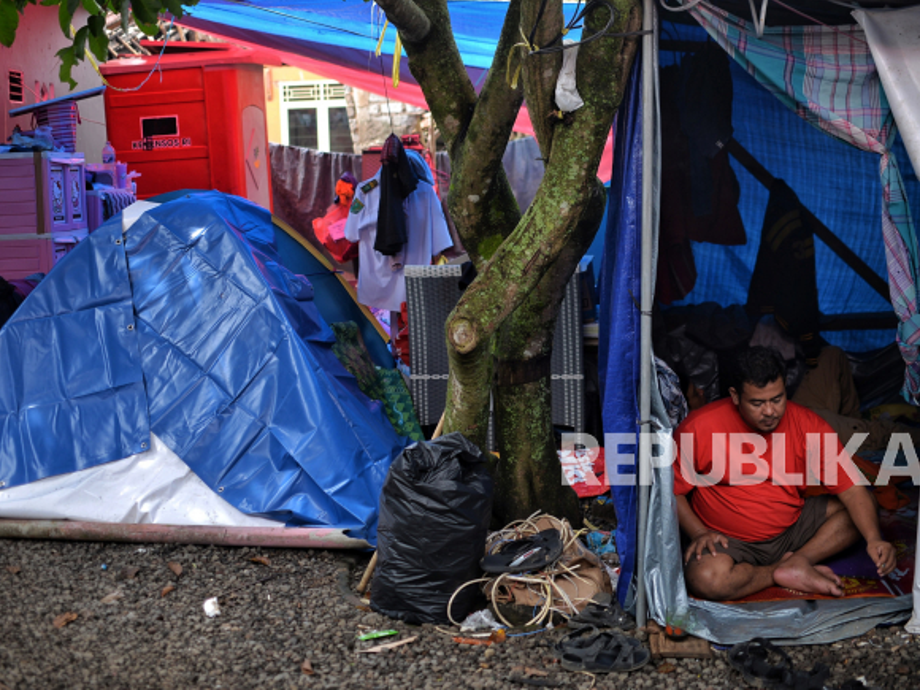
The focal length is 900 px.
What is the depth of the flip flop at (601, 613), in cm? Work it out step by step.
Edges: (568, 621), (634, 621)
Actual size ≈ 25.3 cm
Size in the image = 634 - 568 = 66 px
Distance = focal length * actual size / size in the image = 900 * 25.3 / 66 = 345.0 cm
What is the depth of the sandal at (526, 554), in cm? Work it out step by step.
Edges: (481, 568), (562, 543)
Actual size ≈ 34.0 cm
Size in the image = sqrt((562 - 481)^2 + (568 - 543)^2) = 85 px
Distance = focal length * actual size / size in the image = 900 * 34.0 / 85 = 360.0 cm
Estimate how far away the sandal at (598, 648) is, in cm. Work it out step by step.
Edges: (558, 650), (649, 650)
Actual size ≈ 32.2 cm
Size in the image = 649 - 558 = 91 px
Distance = focal length * actual size / size in the image = 900 * 32.2 / 91 = 318.5 cm
